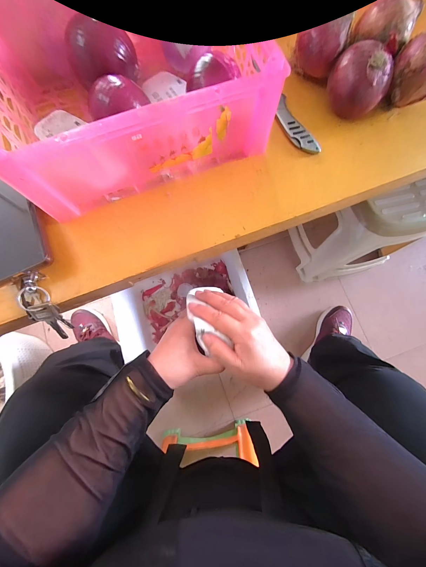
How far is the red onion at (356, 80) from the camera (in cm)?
29.0
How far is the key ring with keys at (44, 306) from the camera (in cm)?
26.8
